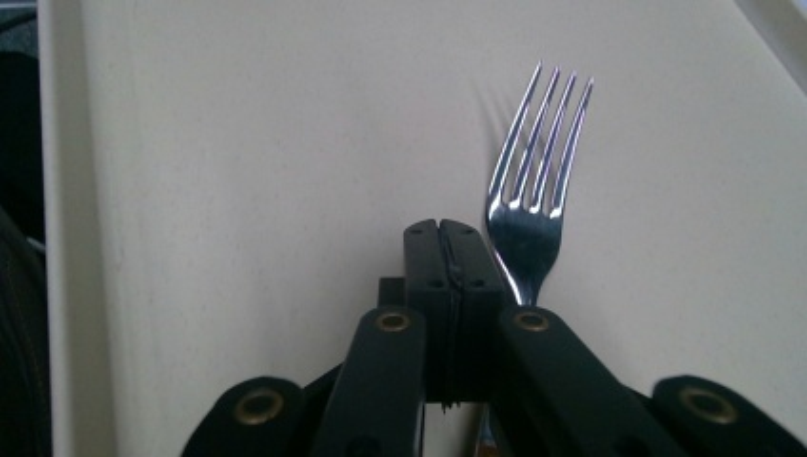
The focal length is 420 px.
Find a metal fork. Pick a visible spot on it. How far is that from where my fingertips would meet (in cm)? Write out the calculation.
Where the fingertips would meet: at (435, 252), depth ≈ 11.2 cm
Metal fork: at (522, 214), depth ≈ 12.5 cm
Ahead = object depth - fingertip depth = 12.5 - 11.2 = 1.3 cm
Right of the fingertips ≈ 2.7 cm
Down from the fingertips ≈ -1.1 cm
Straight-line distance = √(ahead² + right² + down²) = √(1.3² + 2.7² + (-1.1)²) = 3.2 cm
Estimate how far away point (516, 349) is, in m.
0.062
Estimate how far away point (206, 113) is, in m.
0.120
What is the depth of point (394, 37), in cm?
14.4
